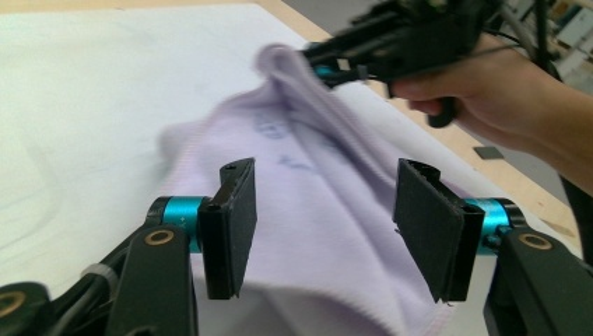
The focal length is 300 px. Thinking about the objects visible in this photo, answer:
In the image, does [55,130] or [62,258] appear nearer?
[62,258]

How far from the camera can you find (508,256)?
0.213ft

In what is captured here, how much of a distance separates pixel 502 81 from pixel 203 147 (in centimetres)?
21.0

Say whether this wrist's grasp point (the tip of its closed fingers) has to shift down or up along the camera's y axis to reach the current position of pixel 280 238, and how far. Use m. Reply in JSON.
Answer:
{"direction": "down", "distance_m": 0.030}

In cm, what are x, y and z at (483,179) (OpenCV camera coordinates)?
(20.0, 1.3, 32.4)

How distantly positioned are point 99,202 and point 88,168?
2.8cm

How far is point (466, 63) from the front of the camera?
0.695ft

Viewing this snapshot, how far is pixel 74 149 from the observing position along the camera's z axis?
0.660 ft

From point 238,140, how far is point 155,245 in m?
0.130

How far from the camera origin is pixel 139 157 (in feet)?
0.696

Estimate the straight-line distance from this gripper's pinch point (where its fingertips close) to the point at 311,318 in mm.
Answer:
95

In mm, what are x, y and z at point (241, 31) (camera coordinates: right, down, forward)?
(-70, -171, 380)

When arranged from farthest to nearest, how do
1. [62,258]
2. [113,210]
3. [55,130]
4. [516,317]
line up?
[55,130], [113,210], [62,258], [516,317]

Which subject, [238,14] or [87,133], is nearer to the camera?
[87,133]

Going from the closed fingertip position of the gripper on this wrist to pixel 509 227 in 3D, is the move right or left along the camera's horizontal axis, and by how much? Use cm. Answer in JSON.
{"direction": "right", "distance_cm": 4.3}

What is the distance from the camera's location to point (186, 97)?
268 mm

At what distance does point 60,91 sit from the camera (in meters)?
0.230

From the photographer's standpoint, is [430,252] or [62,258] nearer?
[430,252]

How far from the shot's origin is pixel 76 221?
0.171 m

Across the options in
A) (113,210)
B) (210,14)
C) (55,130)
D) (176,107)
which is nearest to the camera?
(113,210)

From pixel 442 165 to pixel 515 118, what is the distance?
10.2 centimetres

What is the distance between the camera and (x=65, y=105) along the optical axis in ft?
0.731

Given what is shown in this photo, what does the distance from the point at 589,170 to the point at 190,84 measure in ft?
1.086

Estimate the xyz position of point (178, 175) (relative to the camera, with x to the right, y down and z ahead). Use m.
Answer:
(-0.062, 0.004, 0.160)

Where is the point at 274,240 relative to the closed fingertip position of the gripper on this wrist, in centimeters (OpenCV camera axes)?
(-2.1, 3.0, 4.3)

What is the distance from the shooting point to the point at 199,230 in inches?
2.89

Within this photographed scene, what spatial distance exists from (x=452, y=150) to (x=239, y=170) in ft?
1.138
